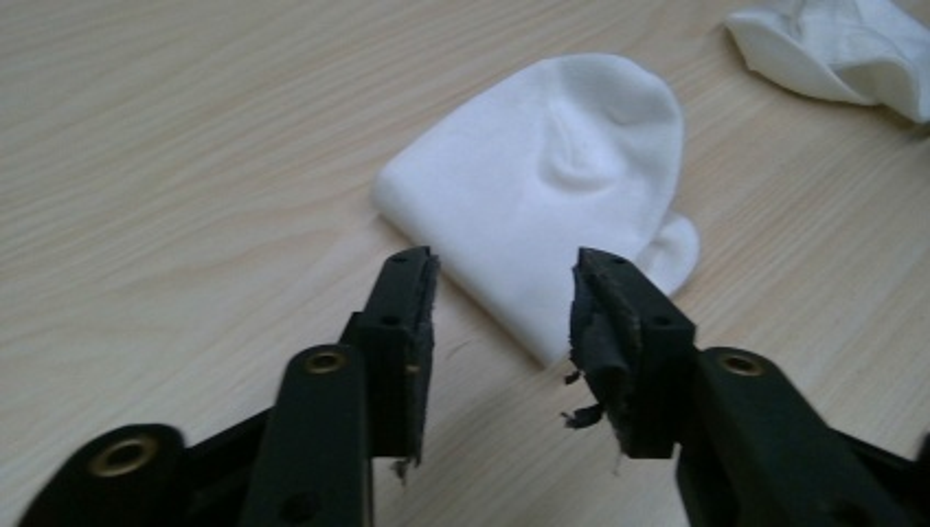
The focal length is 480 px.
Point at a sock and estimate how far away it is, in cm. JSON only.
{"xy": [538, 176], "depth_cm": 15.2}
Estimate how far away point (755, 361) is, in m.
0.07
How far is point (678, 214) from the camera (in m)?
0.17
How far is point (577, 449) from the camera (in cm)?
13.0
